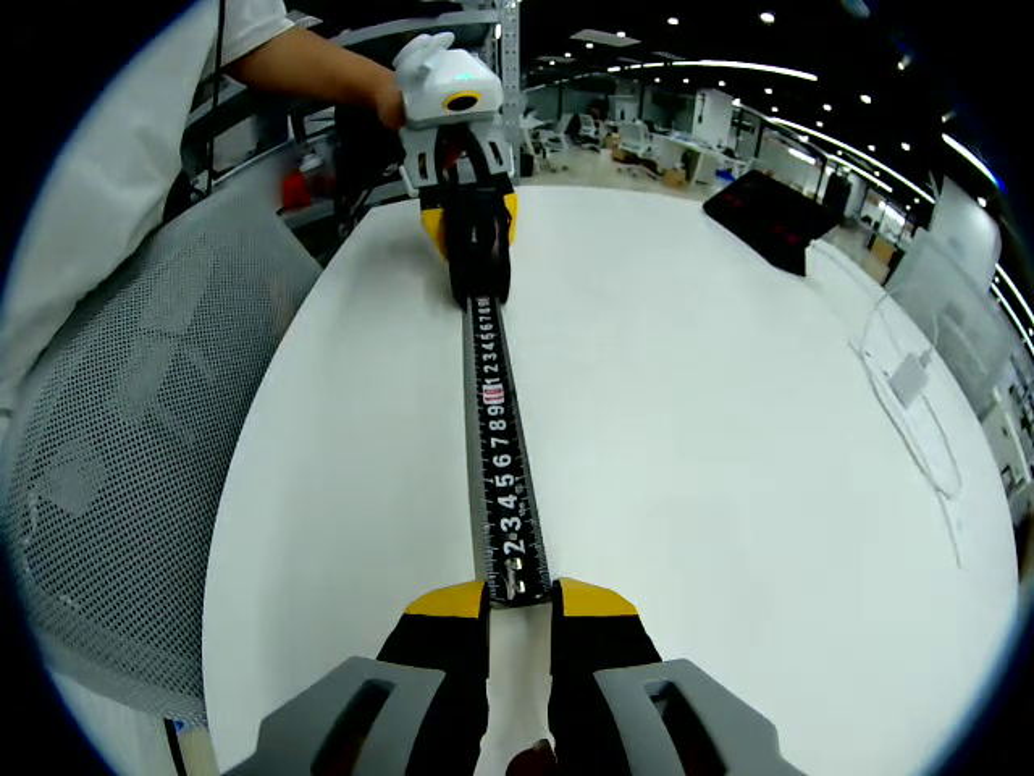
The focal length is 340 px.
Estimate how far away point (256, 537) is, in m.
0.131
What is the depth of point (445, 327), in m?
0.230
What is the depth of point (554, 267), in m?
0.285
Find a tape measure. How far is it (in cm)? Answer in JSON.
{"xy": [514, 569], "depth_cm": 11.8}
